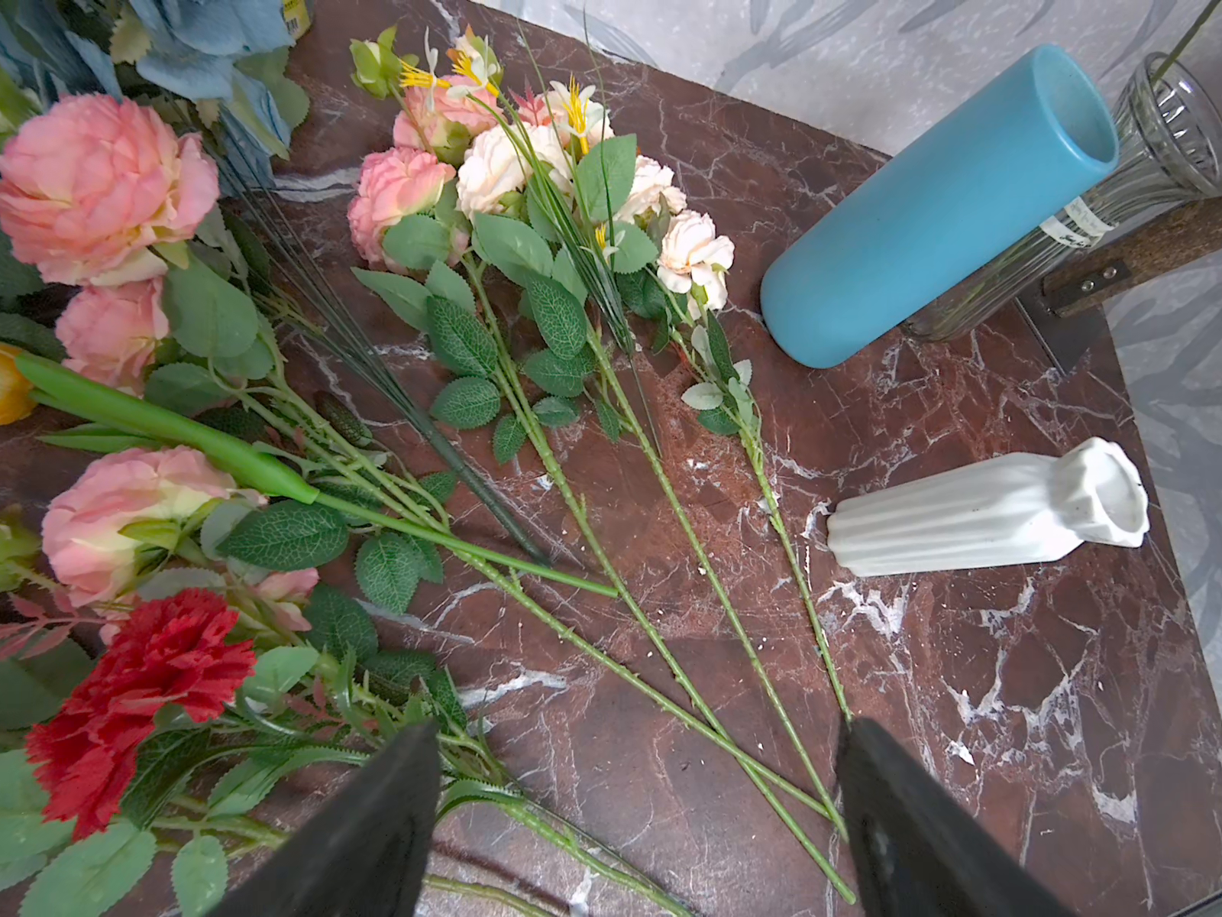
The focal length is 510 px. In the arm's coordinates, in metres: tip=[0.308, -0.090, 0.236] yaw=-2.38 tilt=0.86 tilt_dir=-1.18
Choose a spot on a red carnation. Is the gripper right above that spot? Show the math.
Red carnation: pixel (139, 690)
Where the gripper would land: (486, 671)
Offset right in the picture ≈ -0.119 m
Offset up in the picture ≈ 0.003 m
Picture right, in the arm's axes = (cos(yaw), sin(yaw)) = (cos(-2.38), sin(-2.38)) = (-0.724, -0.690)
Picture up, in the arm's axes = (-sin(yaw), cos(yaw)) = (0.690, -0.724)
Move = offset right · picture right + offset up · picture up = -0.119 · (-0.724, -0.690) + 0.003 · (0.690, -0.724) = (0.088, 0.080) m
Target = tip + move = (0.308, -0.090) + (0.088, 0.080) = (0.396, -0.010) m
Distance to move = √(0.088² + 0.080²) = 0.119 m
Lined up (within 0.02 m)? 0.119 ≥ 0.02, so no
